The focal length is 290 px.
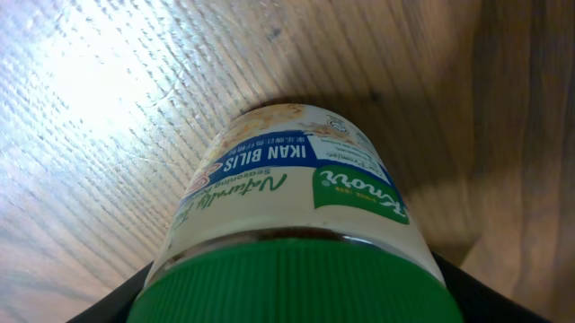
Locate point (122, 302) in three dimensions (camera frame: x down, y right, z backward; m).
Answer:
(0.030, -0.035, -0.062)

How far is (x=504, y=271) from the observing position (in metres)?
0.145

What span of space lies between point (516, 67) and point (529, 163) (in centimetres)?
4.2

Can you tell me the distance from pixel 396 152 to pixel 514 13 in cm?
5.4

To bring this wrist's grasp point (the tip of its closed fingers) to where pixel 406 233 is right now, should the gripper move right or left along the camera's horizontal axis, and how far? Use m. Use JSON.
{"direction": "right", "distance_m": 0.027}

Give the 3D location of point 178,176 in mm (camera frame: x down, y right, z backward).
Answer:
(6, -42, -116)

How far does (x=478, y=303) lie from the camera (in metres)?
0.057

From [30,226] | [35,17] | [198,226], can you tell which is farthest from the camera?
[30,226]

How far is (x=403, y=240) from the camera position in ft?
0.198

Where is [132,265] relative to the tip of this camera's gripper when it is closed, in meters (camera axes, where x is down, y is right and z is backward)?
(0.017, -0.076, -0.049)

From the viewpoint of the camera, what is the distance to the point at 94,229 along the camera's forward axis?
0.430 ft

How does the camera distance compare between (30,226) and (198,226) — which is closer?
(198,226)

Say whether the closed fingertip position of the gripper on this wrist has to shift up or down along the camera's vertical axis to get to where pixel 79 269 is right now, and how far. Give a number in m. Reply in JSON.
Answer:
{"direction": "down", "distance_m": 0.020}

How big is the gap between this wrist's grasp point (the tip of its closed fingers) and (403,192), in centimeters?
5.9

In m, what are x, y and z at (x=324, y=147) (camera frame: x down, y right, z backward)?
(-0.003, 0.011, -0.077)

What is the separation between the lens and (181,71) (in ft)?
0.309

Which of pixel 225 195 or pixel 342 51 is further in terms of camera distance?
pixel 342 51

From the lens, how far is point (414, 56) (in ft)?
0.300

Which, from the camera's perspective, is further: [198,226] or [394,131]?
[394,131]

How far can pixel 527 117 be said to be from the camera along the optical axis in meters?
0.102

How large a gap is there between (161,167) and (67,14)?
56 mm

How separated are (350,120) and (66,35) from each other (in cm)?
9.5

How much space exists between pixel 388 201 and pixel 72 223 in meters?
0.136

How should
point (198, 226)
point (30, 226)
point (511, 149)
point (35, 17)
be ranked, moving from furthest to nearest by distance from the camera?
point (30, 226), point (511, 149), point (35, 17), point (198, 226)

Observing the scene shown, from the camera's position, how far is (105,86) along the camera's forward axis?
0.318 feet

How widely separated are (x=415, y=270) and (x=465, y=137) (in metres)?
0.072

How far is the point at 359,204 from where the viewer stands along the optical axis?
2.49 inches
